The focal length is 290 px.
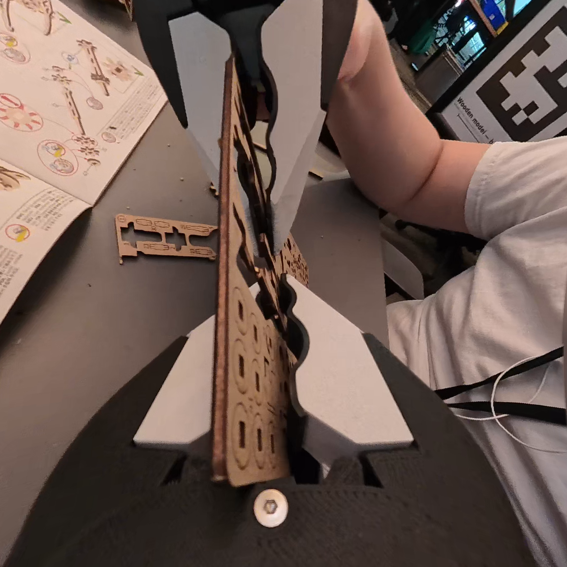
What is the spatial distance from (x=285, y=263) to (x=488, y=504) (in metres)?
0.143

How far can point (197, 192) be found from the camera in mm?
238

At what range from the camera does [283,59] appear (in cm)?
12.7

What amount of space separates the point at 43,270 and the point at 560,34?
847 millimetres

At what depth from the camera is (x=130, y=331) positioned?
0.545 ft

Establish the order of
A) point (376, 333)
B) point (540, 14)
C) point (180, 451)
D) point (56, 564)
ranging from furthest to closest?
point (540, 14) > point (376, 333) > point (180, 451) > point (56, 564)

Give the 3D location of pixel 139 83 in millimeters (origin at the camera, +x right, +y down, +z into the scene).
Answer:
(-116, -160, 248)

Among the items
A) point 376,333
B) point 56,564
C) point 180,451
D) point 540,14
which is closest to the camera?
point 56,564

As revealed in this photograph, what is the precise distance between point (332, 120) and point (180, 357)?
0.992ft

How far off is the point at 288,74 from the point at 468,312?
1.011ft

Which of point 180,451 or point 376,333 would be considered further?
point 376,333

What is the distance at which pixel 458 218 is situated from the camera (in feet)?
1.197

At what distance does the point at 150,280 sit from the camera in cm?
18.6

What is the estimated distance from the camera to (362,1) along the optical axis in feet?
0.679

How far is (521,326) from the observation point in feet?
0.922

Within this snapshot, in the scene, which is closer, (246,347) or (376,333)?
(246,347)

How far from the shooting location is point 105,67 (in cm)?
23.4

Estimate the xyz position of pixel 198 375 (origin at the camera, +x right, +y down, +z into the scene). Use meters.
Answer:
(-0.024, 0.026, 0.079)

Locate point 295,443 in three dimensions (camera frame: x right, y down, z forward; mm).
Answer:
(3, 44, 75)

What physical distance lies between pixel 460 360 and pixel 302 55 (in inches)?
12.17

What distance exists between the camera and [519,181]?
1.015ft

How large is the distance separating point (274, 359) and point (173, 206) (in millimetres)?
174
